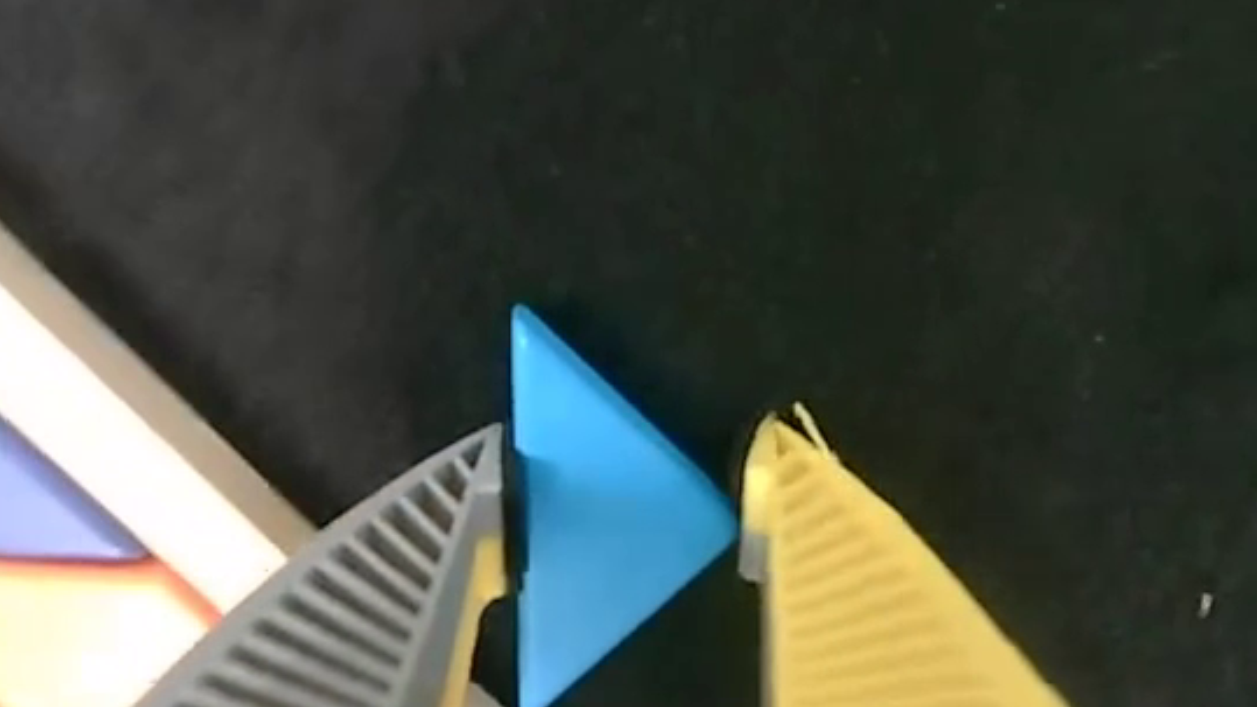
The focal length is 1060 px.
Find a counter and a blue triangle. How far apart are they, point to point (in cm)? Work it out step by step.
Counter: pixel (906, 31), depth ≈ 10.2 cm
Blue triangle: pixel (605, 521), depth ≈ 11.1 cm
Difference in the image plane ≈ 5.7 cm
Depth difference = 11.1 - 10.2 = 0.9 cm
Distance = sqrt(difference in the image plane^2 + depth difference^2) = sqrt(5.7^2 + 0.9^2) = 5.8 cm
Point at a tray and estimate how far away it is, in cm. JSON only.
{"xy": [113, 451], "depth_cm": 10.7}
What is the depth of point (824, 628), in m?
0.092
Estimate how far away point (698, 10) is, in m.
0.100
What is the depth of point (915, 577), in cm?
9.6
